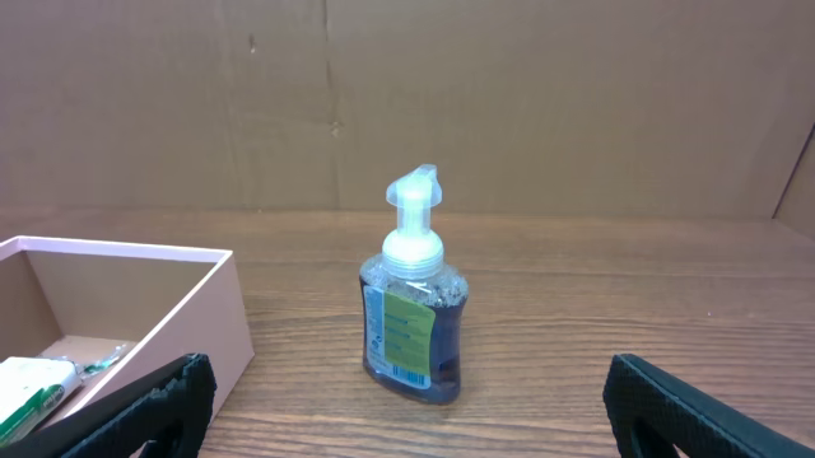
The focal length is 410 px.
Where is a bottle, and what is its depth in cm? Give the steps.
Position in the image: (414, 288)
Edge pixels: (361, 286), (465, 282)
Size in the image = √((465 - 361)² + (286 - 282)²) = 104 px
Real size ≈ 7.4 cm
Distance from the camera = focal length · real size / size in the image = 410 · 7.4 / 104 = 29.2 cm
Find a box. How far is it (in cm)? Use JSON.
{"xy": [94, 294], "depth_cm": 34.6}
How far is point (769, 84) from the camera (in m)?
0.54
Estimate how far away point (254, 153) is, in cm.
60.2
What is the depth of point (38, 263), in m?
0.34
